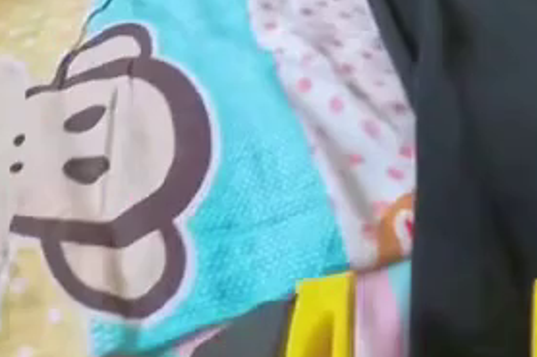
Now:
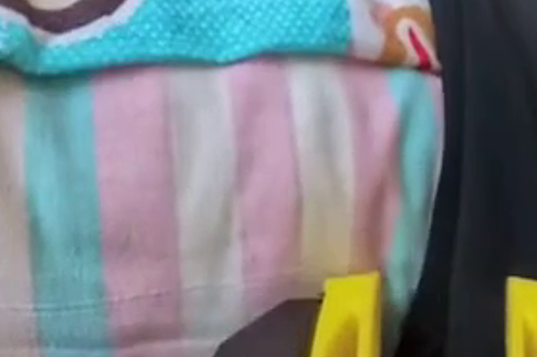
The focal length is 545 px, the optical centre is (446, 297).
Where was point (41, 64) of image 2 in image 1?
[140, 345]
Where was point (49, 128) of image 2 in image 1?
out of view
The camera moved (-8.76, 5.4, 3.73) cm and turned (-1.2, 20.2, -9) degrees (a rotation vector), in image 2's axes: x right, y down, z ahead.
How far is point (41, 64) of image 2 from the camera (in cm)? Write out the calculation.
Match in image 1: (140, 345)
Lens distortion: too large to triangulate
Estimated depth ≈ 11.6 cm
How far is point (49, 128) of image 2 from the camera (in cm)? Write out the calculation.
Match in image 1: out of view, so can't triangulate
Estimated depth ≈ 11.9 cm
